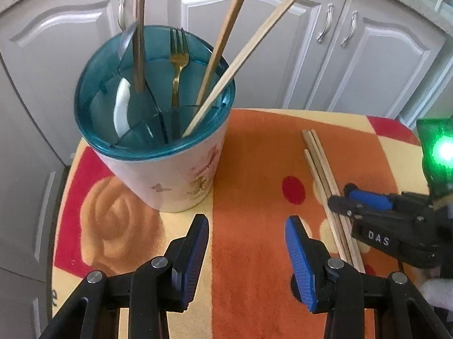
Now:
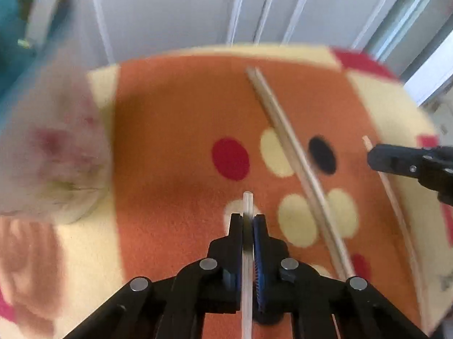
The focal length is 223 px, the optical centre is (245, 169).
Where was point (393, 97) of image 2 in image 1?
[413, 158]
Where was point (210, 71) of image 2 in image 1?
[282, 127]
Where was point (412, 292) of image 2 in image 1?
hidden
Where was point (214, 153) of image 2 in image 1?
[283, 185]
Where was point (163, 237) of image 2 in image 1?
[244, 231]
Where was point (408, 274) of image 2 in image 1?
hidden
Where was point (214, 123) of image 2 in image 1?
[284, 165]
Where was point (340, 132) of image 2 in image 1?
[367, 182]
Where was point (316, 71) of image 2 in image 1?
[356, 135]
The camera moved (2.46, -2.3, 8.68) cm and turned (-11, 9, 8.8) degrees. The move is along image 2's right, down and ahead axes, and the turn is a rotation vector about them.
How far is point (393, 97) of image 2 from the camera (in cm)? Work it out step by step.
Match in image 1: (413, 158)
Lens distortion: too large to triangulate
Depth ≈ 25.4 cm
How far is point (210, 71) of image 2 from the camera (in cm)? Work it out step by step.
Match in image 1: (282, 127)
Lens distortion: too large to triangulate
Depth ≈ 19.8 cm
